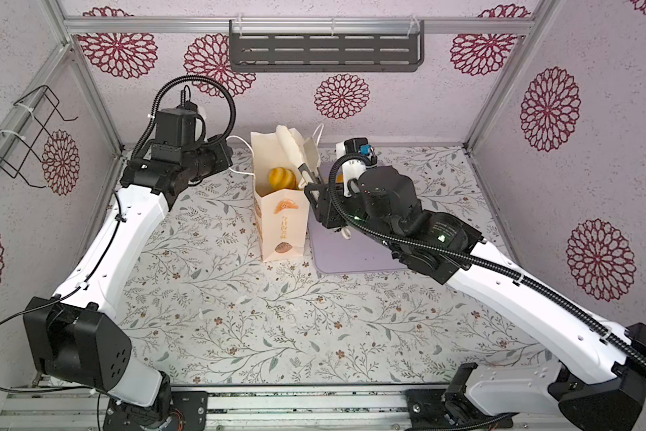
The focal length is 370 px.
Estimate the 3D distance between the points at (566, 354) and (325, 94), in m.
0.878
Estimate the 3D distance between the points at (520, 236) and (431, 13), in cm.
66.2
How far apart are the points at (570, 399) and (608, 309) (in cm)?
46.2
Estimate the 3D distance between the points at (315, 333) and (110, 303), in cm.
54.2
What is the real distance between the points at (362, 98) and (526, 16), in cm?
45.4
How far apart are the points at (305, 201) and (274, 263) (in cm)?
24.3
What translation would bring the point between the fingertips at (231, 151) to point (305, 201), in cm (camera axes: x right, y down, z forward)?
16.0, 10.8, -0.1
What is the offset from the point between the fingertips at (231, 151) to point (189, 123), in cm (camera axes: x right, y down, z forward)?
-4.3, -2.8, -19.7
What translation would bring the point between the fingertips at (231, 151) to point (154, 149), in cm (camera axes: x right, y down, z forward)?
-9.7, 1.4, -20.8
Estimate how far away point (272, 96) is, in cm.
114.5
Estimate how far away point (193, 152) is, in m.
0.662
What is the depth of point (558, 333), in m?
0.417
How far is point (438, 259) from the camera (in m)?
0.469
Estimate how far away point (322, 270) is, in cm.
94.7
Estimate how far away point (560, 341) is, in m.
0.422
